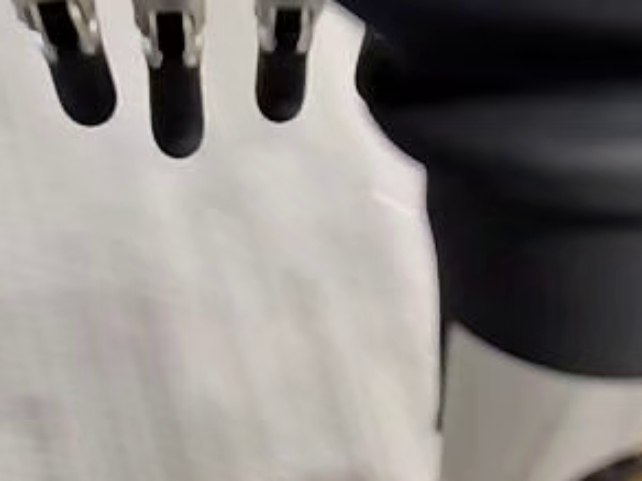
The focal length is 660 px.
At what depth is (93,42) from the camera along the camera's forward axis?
0.417ft

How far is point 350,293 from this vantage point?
2.383 ft

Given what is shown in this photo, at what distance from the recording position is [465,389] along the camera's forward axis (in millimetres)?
112

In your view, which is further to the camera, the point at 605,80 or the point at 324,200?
the point at 324,200

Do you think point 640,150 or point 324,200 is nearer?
point 640,150

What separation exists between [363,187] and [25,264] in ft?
1.28

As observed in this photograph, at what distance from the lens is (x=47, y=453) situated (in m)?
0.51

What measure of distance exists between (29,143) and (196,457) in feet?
1.03

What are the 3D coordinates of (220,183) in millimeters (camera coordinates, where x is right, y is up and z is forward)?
(-102, 58, 659)

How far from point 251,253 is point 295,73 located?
20.06 inches

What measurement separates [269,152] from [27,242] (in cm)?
27.3

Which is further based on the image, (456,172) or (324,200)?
(324,200)

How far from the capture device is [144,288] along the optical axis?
23.05 inches

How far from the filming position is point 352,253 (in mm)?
741

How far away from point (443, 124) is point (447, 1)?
0.035ft

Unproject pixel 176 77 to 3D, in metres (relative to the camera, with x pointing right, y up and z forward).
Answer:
(-0.032, 0.036, 0.143)

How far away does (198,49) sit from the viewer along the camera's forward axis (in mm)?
145

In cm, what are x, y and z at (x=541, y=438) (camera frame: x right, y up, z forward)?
(3.5, -3.2, 11.2)

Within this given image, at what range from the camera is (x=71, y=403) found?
528mm

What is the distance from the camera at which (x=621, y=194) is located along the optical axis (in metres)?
0.06
